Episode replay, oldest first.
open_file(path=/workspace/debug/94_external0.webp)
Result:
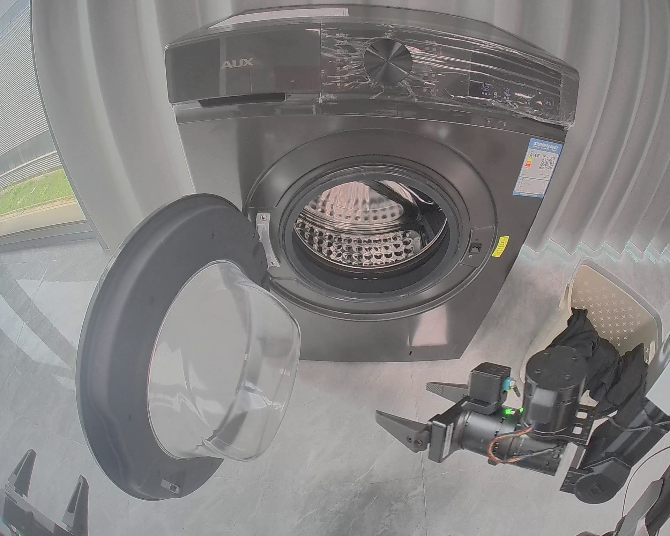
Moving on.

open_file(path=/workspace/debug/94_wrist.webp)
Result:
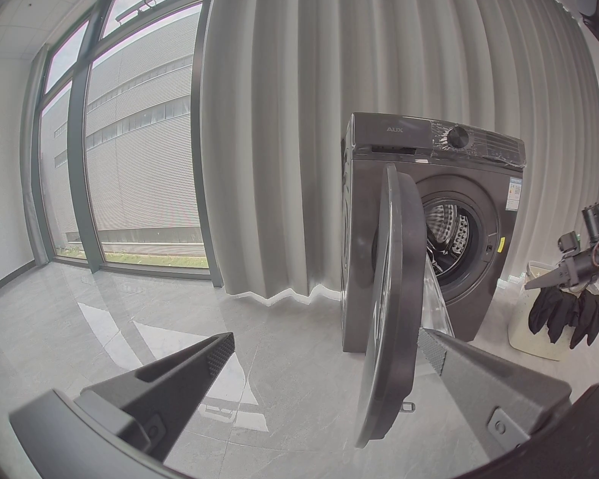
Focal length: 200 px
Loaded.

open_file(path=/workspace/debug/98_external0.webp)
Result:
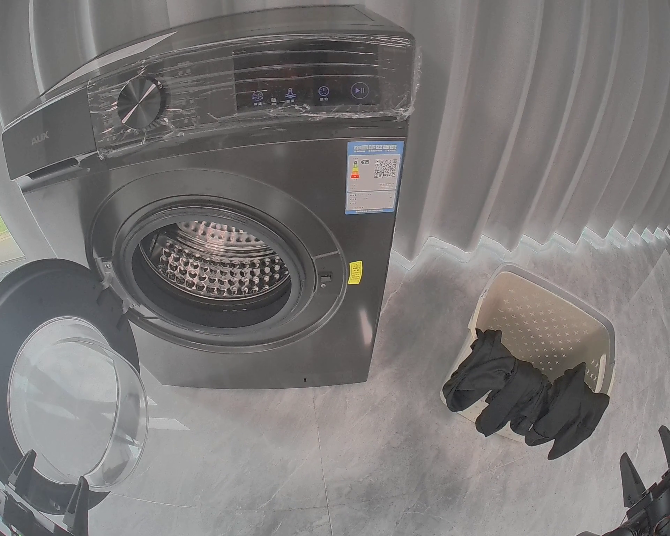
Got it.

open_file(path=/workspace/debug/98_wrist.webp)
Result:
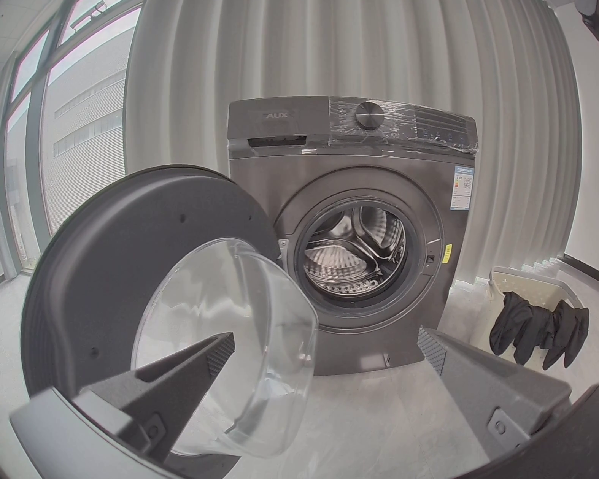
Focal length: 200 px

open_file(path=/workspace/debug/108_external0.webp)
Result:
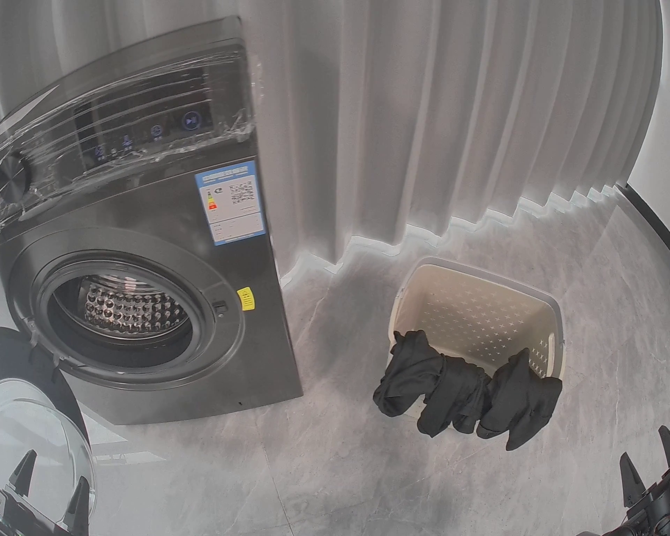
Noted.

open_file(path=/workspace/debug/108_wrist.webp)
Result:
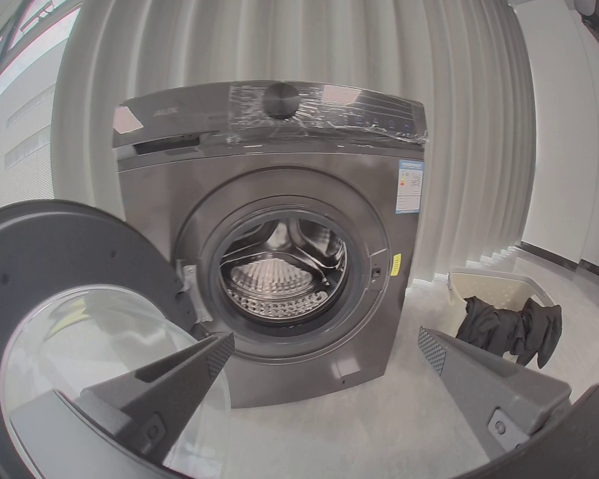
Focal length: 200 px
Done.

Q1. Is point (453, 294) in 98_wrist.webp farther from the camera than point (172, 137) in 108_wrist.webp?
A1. yes

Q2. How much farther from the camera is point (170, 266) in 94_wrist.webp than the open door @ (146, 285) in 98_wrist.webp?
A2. 132.7 cm

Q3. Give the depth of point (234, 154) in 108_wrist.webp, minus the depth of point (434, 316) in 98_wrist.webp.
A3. -22.3 cm

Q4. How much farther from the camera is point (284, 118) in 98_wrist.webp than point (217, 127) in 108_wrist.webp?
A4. 9.1 cm

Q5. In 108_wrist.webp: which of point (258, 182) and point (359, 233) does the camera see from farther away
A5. point (359, 233)

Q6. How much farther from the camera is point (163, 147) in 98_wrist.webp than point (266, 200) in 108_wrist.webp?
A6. 39.8 cm

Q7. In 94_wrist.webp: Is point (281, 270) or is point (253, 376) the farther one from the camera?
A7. point (281, 270)

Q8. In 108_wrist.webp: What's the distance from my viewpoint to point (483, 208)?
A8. 107.3 cm

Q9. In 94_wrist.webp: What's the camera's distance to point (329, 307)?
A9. 101.6 cm

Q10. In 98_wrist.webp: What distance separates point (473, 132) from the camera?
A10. 32.7 cm

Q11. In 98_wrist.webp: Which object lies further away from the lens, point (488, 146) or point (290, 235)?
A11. point (488, 146)

